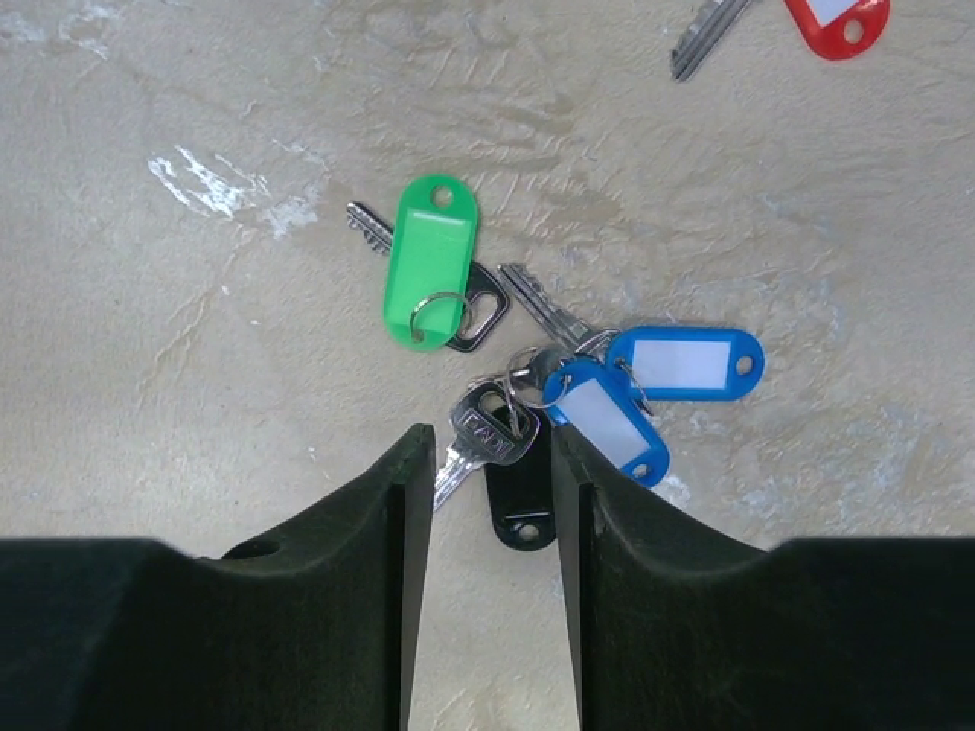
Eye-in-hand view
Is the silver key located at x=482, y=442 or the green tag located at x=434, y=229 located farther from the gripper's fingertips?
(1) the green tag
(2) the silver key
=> 1
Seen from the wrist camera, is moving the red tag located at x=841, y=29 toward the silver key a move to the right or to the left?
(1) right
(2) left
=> 2
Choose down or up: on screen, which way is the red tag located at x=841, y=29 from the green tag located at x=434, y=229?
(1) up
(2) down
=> 1
